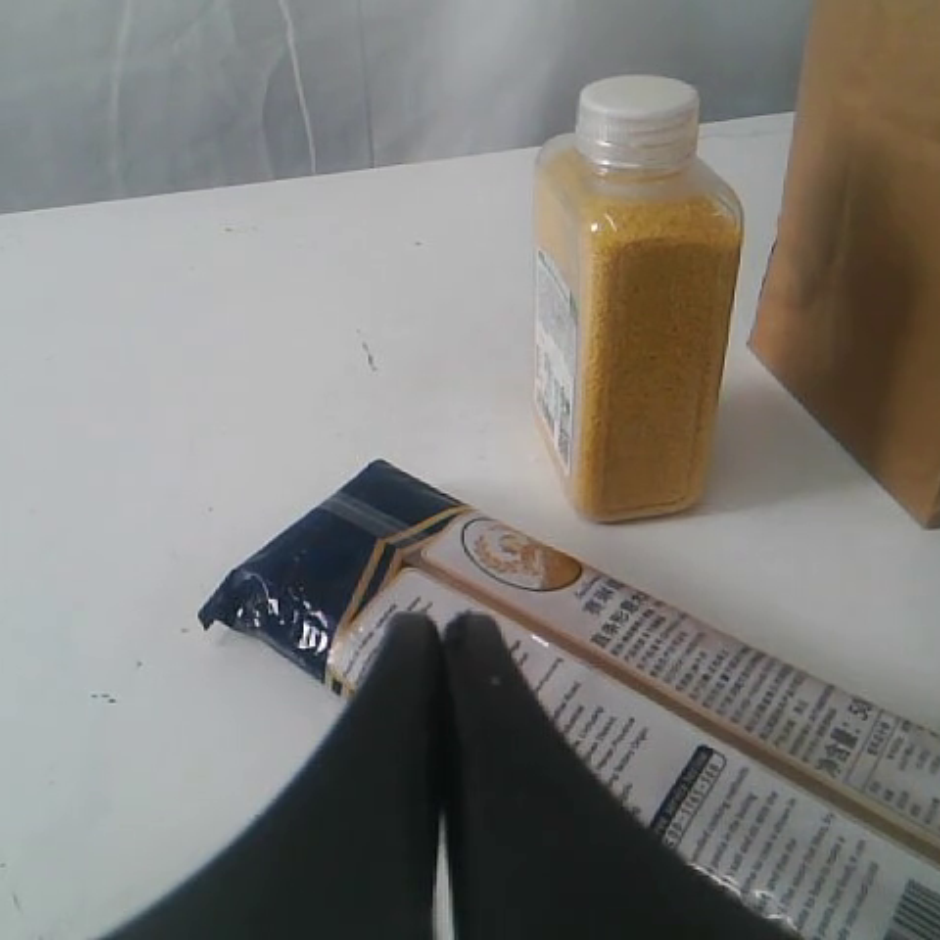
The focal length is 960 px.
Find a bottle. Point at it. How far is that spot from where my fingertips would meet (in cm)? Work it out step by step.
Where the fingertips would meet: at (442, 683), depth ≈ 12.0 cm
Bottle: at (635, 296), depth ≈ 31.0 cm
Ahead = object depth - fingertip depth = 31.0 - 12.0 = 19.0 cm
Right of the fingertips ≈ 6.5 cm
Down from the fingertips ≈ -7.4 cm
Straight-line distance = √(ahead² + right² + down²) = √(19.0² + 6.5² + (-7.4)²) = 21.4 cm
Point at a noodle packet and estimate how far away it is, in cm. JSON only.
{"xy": [688, 725], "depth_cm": 26.7}
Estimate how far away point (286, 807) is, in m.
0.08
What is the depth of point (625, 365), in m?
0.33
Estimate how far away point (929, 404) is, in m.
0.34
